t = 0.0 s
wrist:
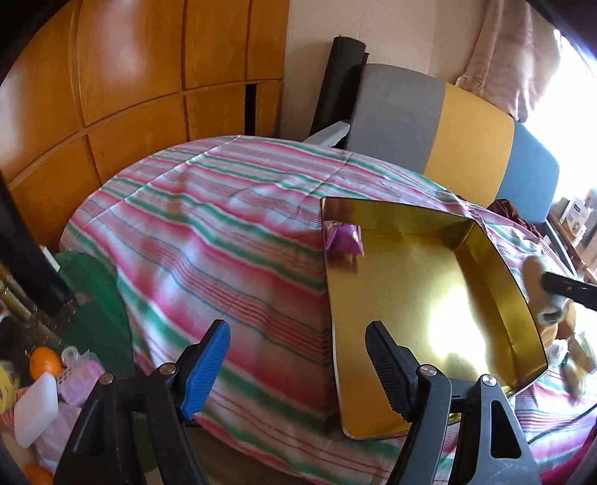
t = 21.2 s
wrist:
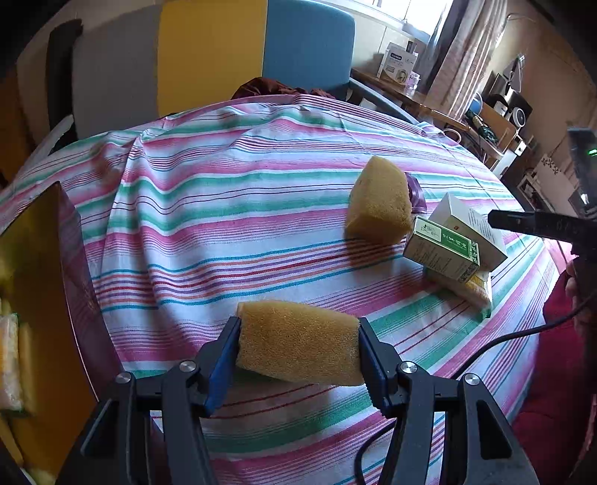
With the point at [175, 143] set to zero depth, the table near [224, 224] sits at -7 centimeters.
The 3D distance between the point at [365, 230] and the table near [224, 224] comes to 12 centimeters.
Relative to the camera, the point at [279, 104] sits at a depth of 34 centimeters.
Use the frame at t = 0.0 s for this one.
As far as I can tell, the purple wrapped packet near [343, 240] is 27 centimeters from the camera.
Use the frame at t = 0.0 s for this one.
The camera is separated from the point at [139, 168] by 46 centimeters.
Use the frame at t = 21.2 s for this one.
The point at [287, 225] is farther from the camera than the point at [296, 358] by 11 centimeters.
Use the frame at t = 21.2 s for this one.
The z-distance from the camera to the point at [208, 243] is 17 centimeters.
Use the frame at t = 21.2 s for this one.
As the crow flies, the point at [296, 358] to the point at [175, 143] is 31 centimeters.
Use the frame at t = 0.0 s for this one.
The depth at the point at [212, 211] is 33 centimeters.
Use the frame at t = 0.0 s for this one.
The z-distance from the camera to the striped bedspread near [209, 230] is 30 centimeters.
